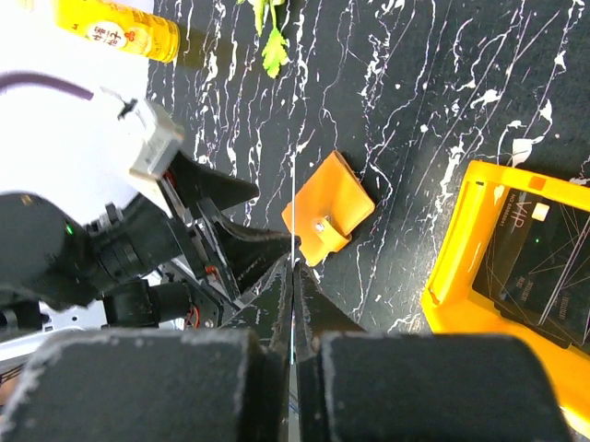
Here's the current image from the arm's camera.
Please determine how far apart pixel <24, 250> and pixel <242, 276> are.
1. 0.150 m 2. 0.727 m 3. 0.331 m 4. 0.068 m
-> 1. 0.150 m
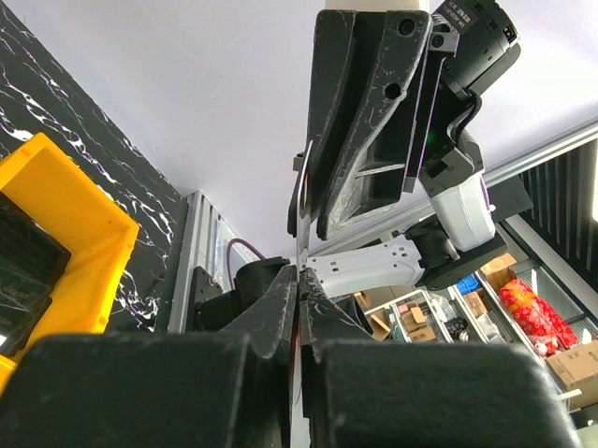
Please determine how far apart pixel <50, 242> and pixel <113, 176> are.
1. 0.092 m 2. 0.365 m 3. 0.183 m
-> 3. 0.183 m
